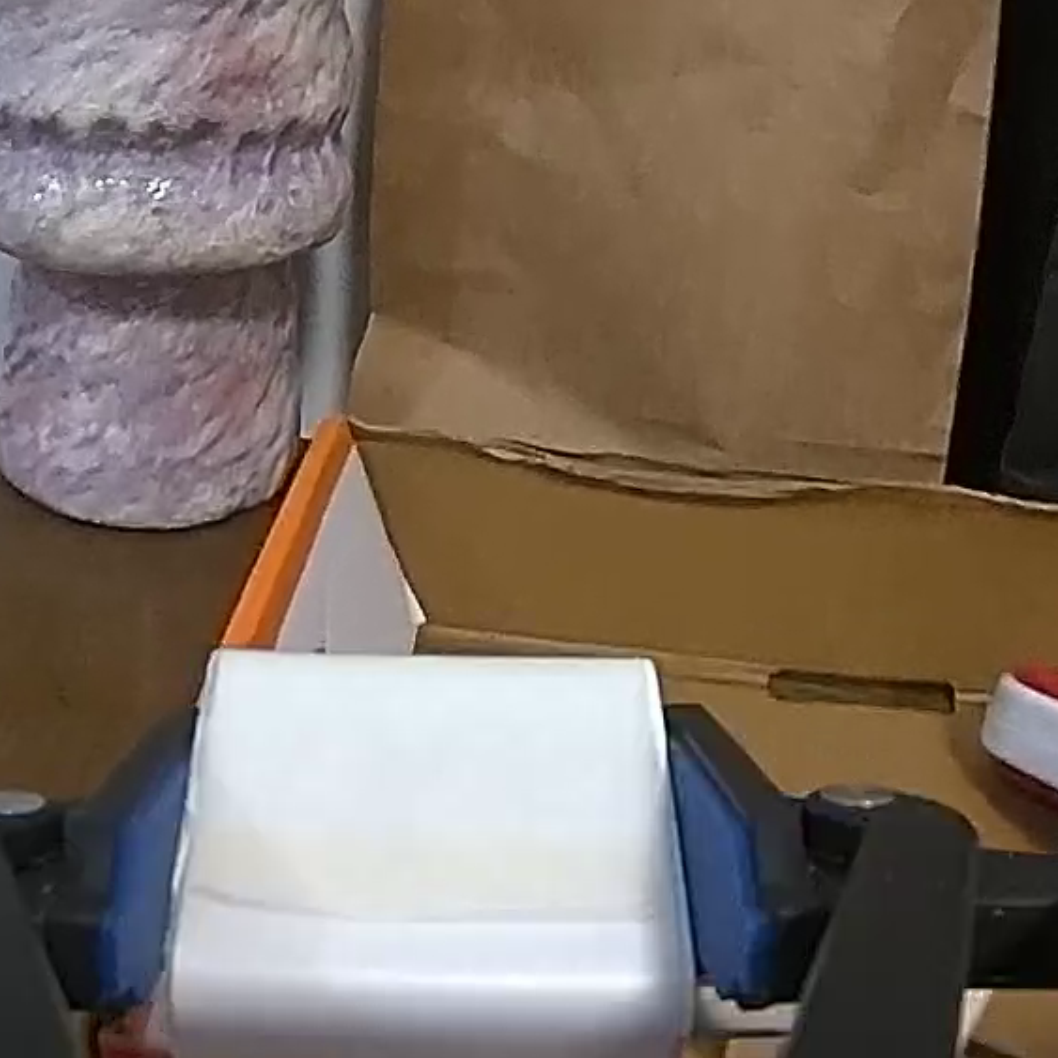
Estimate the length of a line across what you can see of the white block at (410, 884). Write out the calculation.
Real size ≈ 4.4 cm
Endpoints: (174, 880), (683, 890)
Size in pixels = sqrt((683 - 174)^2 + (890 - 880)^2) = 509 px
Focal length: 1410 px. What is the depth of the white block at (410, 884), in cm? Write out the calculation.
Depth = focal length * real size / size in pixels = 1410 * 4.4 / 509 = 12.2 cm
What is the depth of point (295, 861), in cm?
11.5
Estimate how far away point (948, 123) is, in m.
0.421
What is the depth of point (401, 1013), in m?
0.105
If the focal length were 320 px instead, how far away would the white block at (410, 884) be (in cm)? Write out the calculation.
Depth = focal length * real size / size in pixels = 320 * 4.4 / 509 = 2.8 cm
